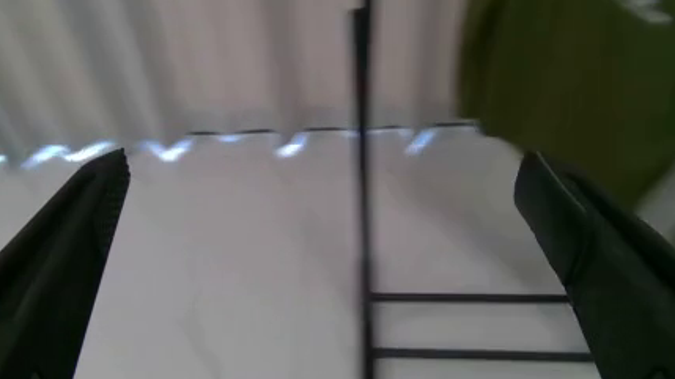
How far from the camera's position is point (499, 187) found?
1.513m

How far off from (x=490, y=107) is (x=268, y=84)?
0.817m

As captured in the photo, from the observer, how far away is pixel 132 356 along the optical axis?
44.78 inches

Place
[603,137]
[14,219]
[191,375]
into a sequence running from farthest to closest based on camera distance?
1. [14,219]
2. [191,375]
3. [603,137]

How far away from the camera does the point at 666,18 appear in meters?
0.626

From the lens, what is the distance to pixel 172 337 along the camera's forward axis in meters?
1.172

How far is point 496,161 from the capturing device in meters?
1.605

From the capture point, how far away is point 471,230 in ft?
4.590

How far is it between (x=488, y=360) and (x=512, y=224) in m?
0.413

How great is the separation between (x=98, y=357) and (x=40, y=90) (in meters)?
0.866

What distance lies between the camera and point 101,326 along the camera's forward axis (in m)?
1.191

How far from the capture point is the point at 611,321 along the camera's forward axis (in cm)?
16.4

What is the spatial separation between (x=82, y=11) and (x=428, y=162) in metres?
1.103

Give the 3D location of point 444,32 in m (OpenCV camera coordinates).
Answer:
(0.297, -0.445, 1.470)

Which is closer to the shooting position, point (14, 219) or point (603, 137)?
point (603, 137)

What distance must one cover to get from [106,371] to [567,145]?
103.3 cm

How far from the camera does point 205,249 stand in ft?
4.460

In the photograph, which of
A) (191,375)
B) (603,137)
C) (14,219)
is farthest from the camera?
(14,219)

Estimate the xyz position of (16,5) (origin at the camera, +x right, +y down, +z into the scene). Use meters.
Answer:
(-0.882, -0.508, 1.298)

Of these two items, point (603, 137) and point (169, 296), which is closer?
point (603, 137)

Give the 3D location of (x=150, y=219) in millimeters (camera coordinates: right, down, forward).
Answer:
(-548, 88, 1447)

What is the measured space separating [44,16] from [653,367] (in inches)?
62.01

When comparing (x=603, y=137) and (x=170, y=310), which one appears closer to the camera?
(x=603, y=137)
